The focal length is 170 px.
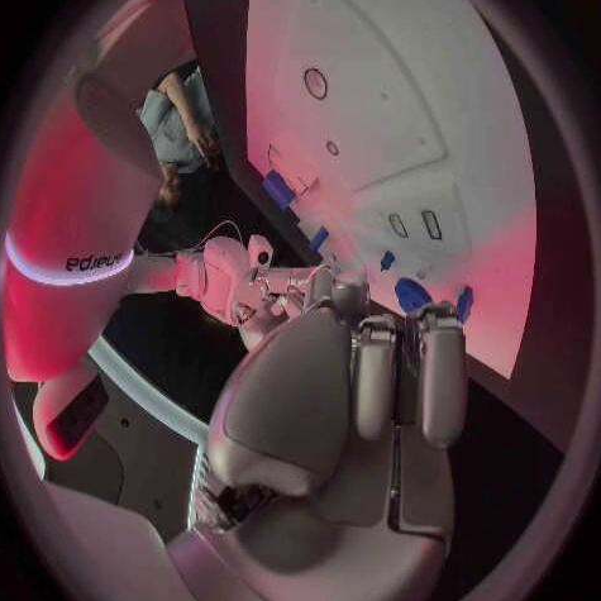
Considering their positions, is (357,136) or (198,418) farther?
(198,418)

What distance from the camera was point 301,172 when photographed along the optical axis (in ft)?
0.61

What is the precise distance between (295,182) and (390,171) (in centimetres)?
13.7

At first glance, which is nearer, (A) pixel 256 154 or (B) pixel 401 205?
(B) pixel 401 205

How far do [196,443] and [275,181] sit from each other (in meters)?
2.08

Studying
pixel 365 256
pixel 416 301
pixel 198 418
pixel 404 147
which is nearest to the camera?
pixel 404 147

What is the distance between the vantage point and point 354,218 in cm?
19.6

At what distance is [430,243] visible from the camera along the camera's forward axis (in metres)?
0.12

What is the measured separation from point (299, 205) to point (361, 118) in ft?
0.76

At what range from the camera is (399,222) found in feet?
0.44

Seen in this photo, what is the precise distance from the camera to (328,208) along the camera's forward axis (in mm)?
229

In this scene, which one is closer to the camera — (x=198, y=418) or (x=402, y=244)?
(x=402, y=244)

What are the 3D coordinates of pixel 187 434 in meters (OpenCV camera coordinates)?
(-1.215, 1.153, 1.386)

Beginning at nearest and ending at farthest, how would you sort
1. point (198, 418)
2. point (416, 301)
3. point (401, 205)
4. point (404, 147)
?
1. point (404, 147)
2. point (401, 205)
3. point (416, 301)
4. point (198, 418)

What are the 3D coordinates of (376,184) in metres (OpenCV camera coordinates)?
(0.066, -0.082, 0.128)

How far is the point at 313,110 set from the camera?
10.8cm

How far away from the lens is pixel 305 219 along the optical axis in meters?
0.33

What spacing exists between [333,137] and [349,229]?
12.0 centimetres

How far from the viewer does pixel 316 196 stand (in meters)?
0.23

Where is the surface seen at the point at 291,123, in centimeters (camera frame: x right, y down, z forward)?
(-1.0, -14.7, 14.1)

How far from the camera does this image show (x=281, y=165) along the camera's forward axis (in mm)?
199

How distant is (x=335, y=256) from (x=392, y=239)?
0.586 feet

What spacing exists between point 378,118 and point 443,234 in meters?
0.08
